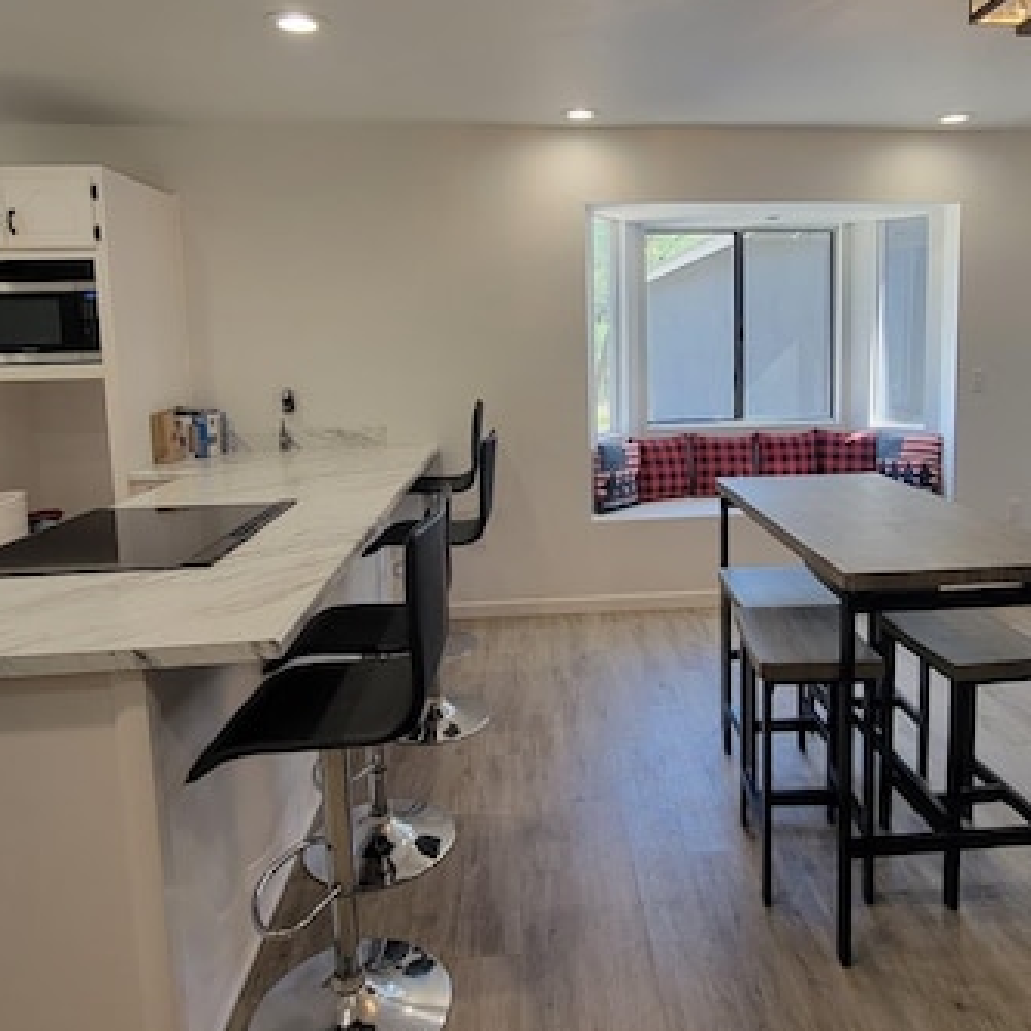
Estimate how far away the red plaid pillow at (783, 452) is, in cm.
480.5
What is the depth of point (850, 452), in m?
4.793
